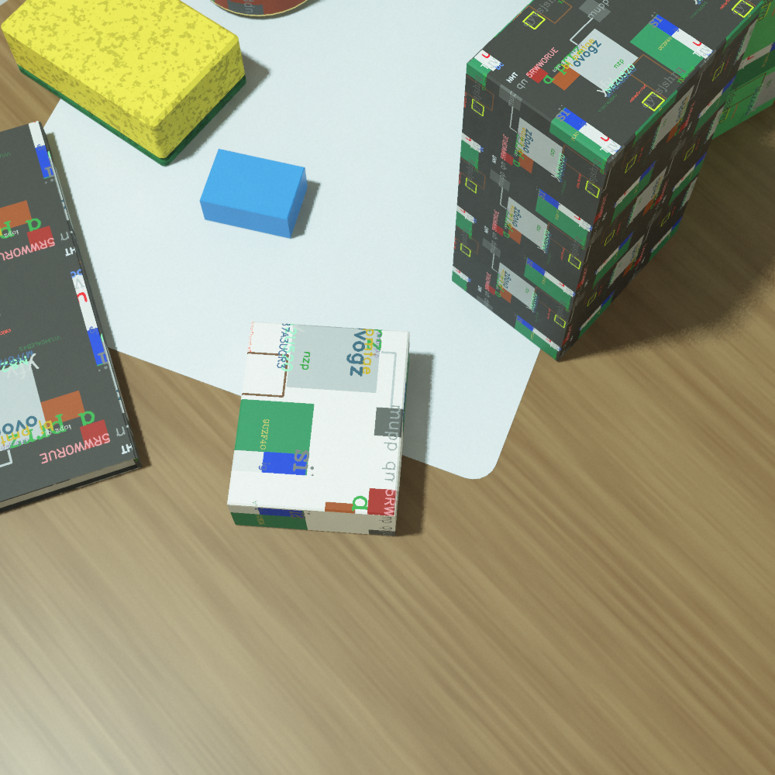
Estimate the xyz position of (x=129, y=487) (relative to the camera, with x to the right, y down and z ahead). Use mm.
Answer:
(-117, 45, 589)

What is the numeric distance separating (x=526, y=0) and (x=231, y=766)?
0.419m

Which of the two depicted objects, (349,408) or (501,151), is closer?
(501,151)

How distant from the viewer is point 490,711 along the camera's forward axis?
0.548m

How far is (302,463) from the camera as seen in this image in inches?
22.04

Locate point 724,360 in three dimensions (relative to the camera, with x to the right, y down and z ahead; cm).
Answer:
(15.8, -1.3, 61.0)

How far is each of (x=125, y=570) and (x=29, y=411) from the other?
0.085 m

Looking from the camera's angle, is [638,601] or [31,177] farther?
[31,177]

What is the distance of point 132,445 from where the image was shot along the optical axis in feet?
1.916

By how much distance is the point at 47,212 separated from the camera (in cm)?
63.1

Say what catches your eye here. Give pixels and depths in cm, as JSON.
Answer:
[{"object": "sponge", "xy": [130, 66], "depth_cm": 63.6}]

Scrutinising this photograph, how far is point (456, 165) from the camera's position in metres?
0.654

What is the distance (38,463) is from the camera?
1.903ft

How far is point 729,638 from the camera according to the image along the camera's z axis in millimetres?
559

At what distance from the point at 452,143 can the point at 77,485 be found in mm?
251

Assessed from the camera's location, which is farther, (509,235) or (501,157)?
(509,235)

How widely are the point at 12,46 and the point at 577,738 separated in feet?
1.418

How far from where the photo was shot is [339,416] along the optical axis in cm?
56.8
